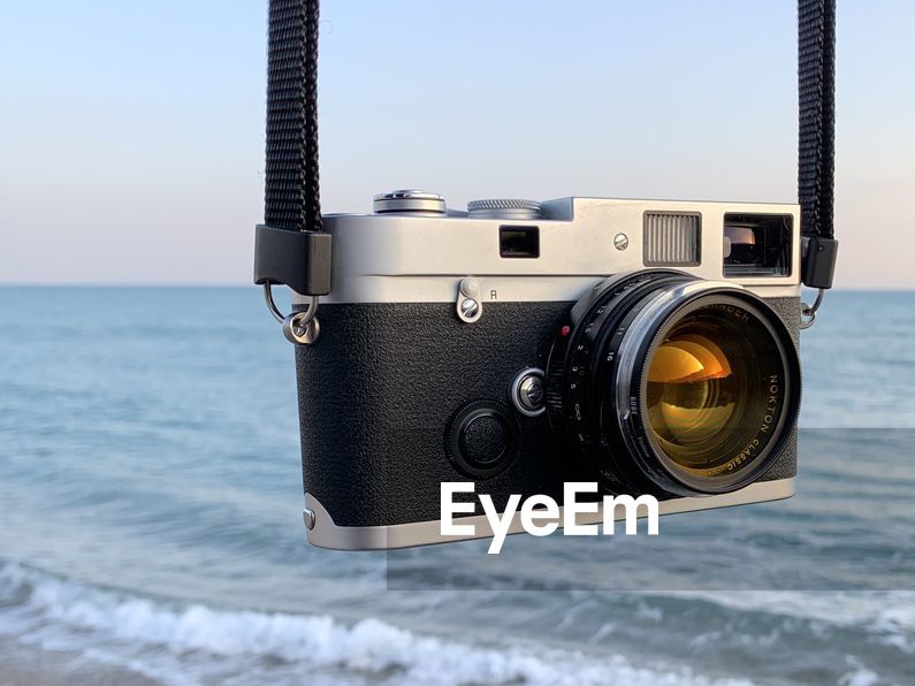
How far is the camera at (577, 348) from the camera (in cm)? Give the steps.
Endpoints: (293, 364), (800, 364)
Physical size ≈ 11.7 cm
Size in the image = 800 − 293 = 507 px
Focal length ≈ 1100 px
Distance = focal length × physical size / size in the image = 1100 × 11.7 / 507 = 25.4 cm
